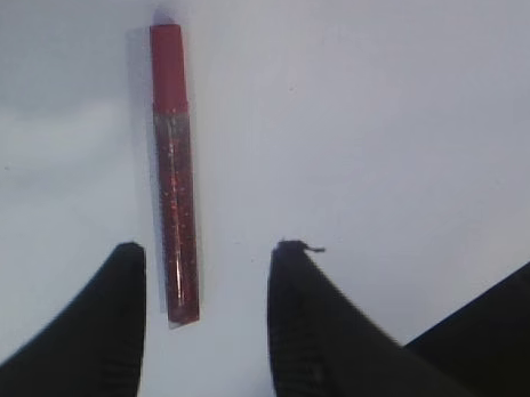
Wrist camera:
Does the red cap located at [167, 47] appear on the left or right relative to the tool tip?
Left, I think.
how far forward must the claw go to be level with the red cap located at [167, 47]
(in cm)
Roughly 10.7 cm ahead of the tips.
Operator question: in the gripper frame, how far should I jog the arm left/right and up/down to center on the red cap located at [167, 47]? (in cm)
Go 1.4 cm to the left and 2.8 cm up.
